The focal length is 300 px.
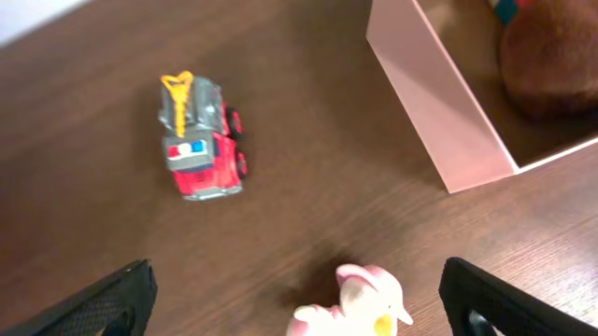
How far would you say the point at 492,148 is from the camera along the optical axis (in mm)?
196

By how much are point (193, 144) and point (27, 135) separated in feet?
0.818

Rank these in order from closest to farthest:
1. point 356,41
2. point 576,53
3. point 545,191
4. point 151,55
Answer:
point 576,53
point 545,191
point 356,41
point 151,55

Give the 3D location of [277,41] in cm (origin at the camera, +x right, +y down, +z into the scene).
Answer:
(-2.4, -14.2, 33.7)

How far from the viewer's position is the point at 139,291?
87 millimetres

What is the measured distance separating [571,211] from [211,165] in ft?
1.058

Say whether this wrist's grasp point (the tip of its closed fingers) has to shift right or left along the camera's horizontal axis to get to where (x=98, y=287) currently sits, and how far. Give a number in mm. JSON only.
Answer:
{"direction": "left", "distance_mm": 48}

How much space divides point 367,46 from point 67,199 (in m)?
0.362

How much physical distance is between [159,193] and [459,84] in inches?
11.35

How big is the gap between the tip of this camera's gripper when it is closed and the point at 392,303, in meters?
0.166

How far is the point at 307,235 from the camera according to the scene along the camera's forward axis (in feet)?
0.952

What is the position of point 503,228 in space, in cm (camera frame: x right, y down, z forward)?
(18.5, 5.4, 27.4)

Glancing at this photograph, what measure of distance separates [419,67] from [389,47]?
0.171 ft

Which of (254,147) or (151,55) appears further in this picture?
(151,55)

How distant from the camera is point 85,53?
35.9 centimetres

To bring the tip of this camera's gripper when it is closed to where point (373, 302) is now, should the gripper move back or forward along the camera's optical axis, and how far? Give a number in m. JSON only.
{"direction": "forward", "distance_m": 0.133}

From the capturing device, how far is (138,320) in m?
0.086

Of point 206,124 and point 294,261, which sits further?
point 294,261

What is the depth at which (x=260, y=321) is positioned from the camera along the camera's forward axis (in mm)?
278

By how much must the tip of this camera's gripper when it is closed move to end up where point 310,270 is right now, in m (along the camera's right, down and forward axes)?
(0.011, 0.061, 0.188)

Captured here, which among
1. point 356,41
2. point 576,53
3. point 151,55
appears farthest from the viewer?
point 151,55

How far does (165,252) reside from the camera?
0.300 metres

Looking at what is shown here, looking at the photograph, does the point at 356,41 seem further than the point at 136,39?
No

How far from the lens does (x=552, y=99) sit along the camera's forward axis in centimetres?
25.2

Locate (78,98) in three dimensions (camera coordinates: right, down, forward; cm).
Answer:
(-25.6, -8.1, 34.7)

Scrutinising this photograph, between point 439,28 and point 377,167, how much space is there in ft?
0.545

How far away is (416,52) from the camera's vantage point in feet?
0.785
